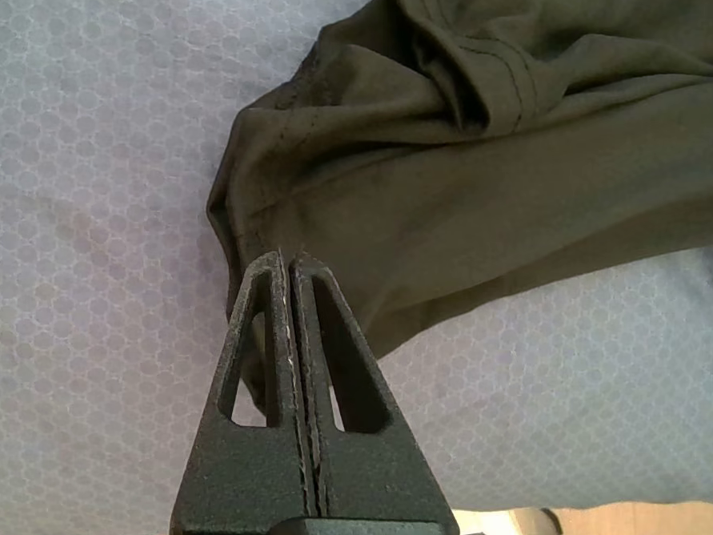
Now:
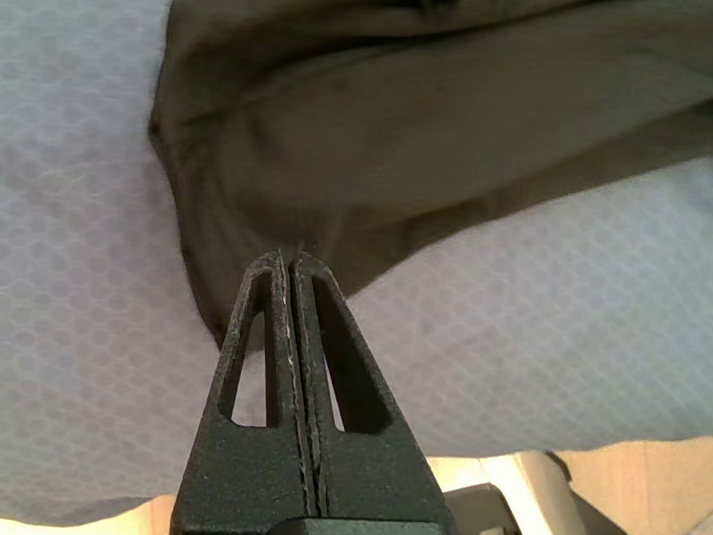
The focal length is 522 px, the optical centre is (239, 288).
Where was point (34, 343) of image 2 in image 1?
[87, 390]
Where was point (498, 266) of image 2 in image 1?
[507, 338]
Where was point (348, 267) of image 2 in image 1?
[378, 335]
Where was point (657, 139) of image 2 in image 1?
[649, 237]
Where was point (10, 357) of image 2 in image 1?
[64, 402]
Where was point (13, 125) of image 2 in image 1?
[85, 195]
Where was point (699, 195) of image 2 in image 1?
[686, 283]
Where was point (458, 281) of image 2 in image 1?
[472, 351]
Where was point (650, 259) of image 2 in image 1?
[642, 337]
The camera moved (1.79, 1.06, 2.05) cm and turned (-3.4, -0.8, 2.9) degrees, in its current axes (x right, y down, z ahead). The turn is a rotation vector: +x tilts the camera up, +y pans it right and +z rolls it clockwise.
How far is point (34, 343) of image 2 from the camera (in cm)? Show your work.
Match in image 1: (87, 390)
Lens distortion: small
Without the rotation = (87, 390) rotated by (3.4, 0.8, -2.9) degrees = (101, 365)
Parallax in x = 101 - 34 = 67 px
Pixels from centre = 101 - 239 = -138 px
Depth = (focal length * move right - pixels from centre * move ahead) / parallax = (522 * 1.79 - (-138) * 2.05) / 67 = (934.38 - (-282.9)) / 67 = 1217.28 / 67 = 18.2 cm
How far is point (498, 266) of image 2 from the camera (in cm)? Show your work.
Match in image 1: (507, 338)
Lens distortion: small
Without the rotation = (507, 338) rotated by (3.4, 0.8, -2.9) degrees = (517, 293)
Parallax in y = 293 - 266 = 27 px
Pixels from centre = 293 - 288 = 5 px
Depth = (focal length * move down - pixels from centre * move ahead) / parallax = (522 * 1.06 - 5 * 2.05) / 27 = (553.32 - 10.25) / 27 = 543.07 / 27 = 20.1 cm
